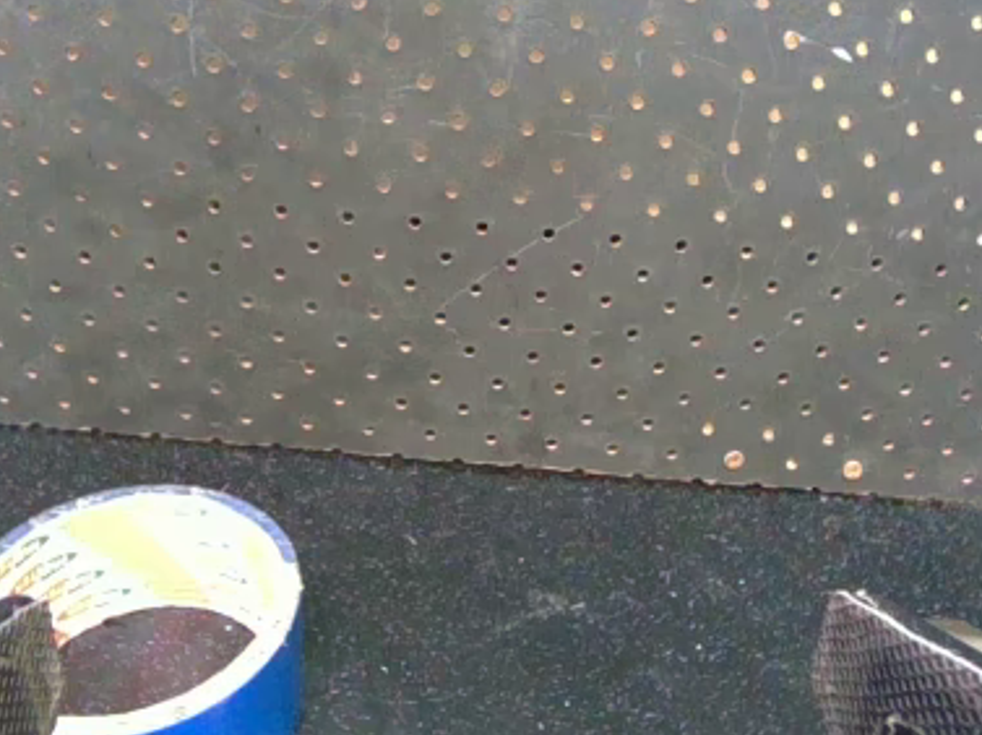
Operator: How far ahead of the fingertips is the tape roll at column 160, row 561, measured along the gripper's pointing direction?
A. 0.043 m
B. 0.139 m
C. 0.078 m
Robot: B
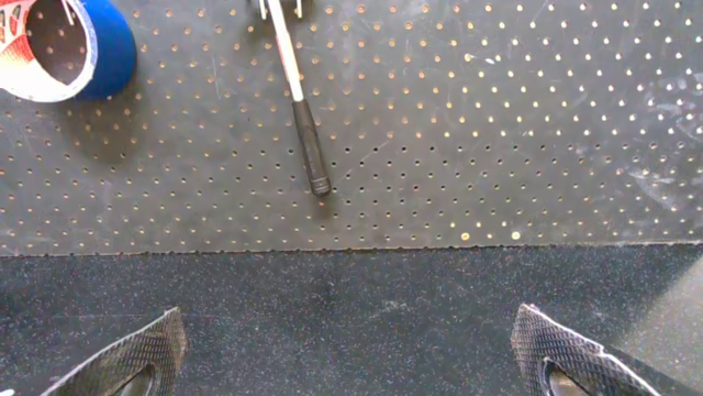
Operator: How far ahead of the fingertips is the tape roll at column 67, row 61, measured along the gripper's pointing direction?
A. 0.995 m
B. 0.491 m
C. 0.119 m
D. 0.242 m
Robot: D
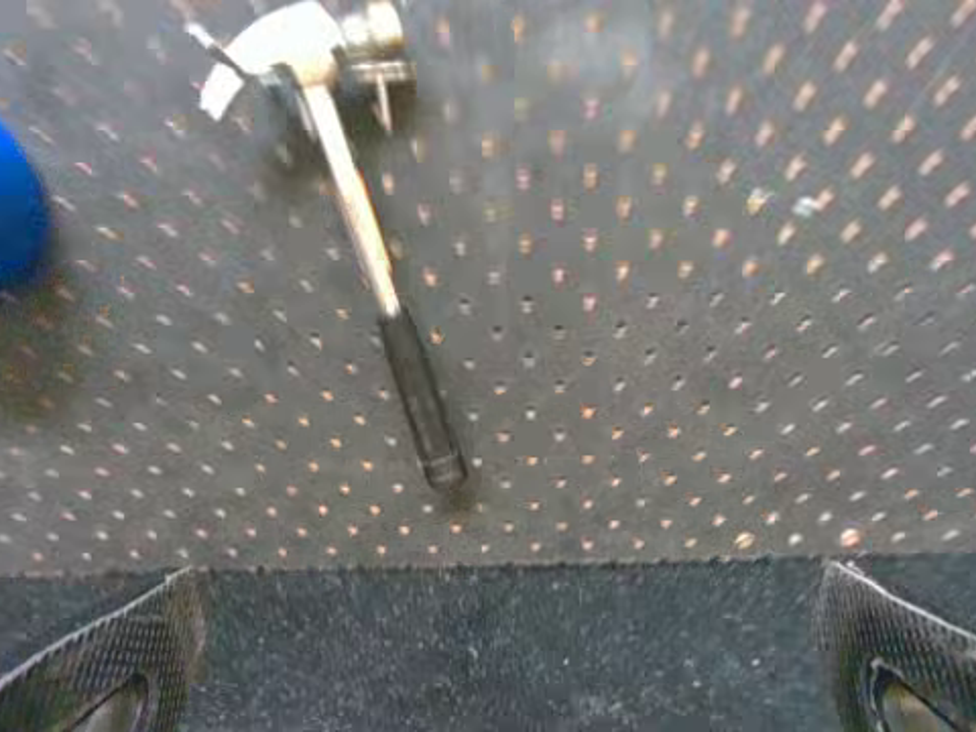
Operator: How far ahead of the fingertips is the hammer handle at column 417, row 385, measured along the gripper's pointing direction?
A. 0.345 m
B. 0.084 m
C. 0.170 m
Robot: C
